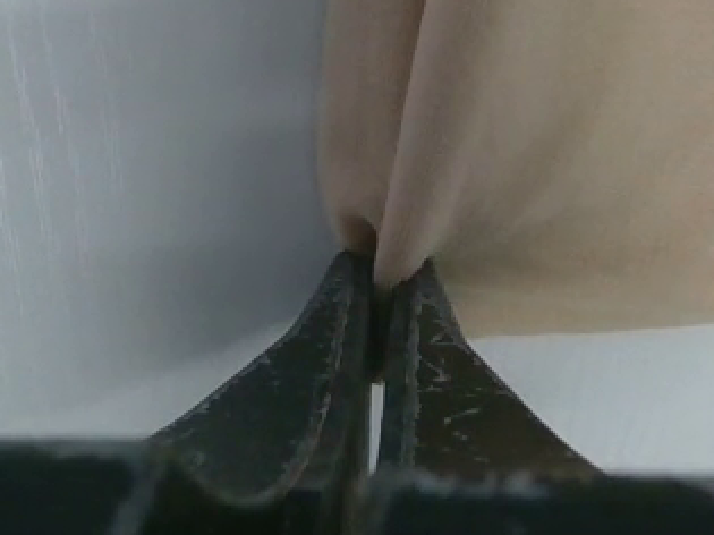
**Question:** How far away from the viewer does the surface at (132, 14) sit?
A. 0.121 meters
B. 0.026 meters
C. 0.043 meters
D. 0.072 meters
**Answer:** A

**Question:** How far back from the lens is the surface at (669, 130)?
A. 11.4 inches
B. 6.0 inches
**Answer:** B

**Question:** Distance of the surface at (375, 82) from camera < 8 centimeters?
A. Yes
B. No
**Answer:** B

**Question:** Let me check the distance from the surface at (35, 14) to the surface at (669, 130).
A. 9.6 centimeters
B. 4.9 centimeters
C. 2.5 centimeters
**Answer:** A

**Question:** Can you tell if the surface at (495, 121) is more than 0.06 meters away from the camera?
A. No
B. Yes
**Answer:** B

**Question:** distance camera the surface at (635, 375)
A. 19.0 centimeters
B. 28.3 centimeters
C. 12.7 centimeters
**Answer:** A

